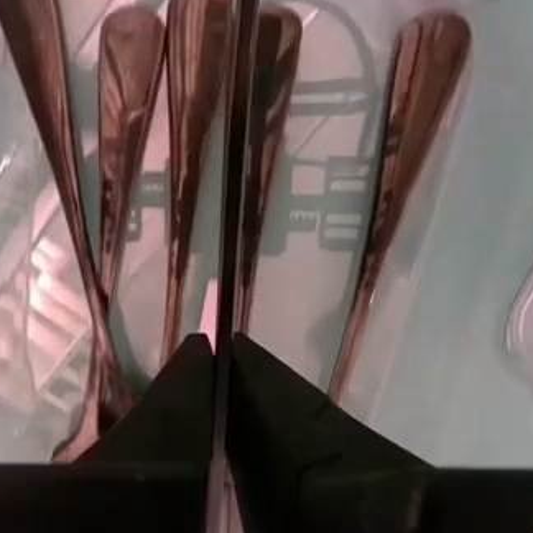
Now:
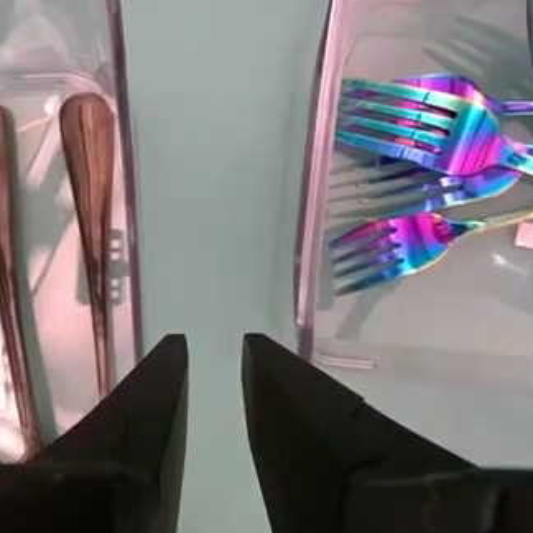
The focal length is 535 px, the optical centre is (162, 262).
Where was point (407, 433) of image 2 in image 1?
on the gripper
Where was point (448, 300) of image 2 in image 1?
out of view
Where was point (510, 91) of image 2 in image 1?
out of view
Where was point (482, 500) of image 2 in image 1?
on the gripper
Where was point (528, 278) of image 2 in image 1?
out of view
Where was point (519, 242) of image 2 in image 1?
out of view
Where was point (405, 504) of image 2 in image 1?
on the gripper
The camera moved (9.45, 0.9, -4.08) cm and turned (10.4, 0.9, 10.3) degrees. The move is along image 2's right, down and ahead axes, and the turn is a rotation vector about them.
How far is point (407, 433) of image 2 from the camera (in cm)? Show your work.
Match in image 1: it moves with the camera, so can't triangulate
Depth by eye: about 6.6 cm
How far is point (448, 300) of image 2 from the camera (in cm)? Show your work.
Match in image 1: out of view, so can't triangulate
Depth by eye: about 20.7 cm
